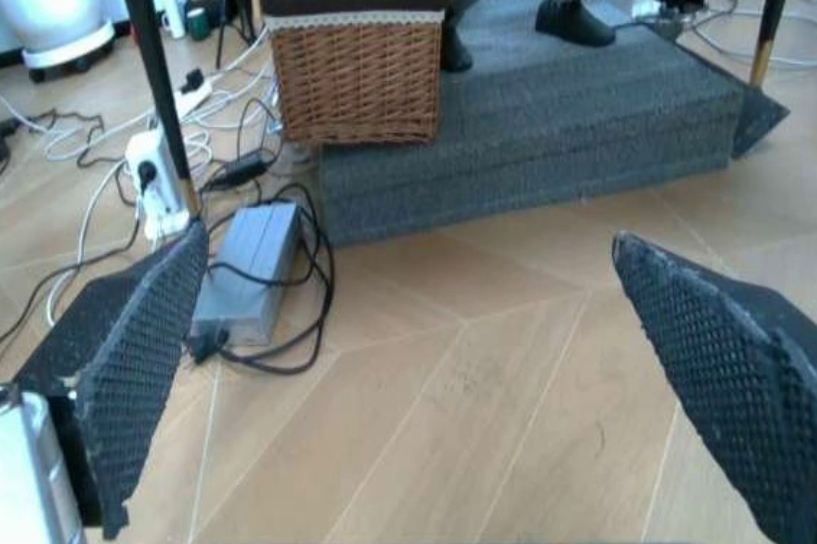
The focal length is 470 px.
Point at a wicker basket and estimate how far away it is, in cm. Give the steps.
Position in the image: (358, 82)
Endpoints: (279, 80), (438, 76)
Size in pixels = sqrt((438 - 279)^2 + (80 - 76)^2) = 159 px
True size: about 28.7 cm
Depth = focal length * true size / size in pixels = 470 * 28.7 / 159 = 84.8 cm
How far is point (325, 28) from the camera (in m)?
0.80
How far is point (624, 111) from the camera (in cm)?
85.2
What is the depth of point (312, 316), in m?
0.80
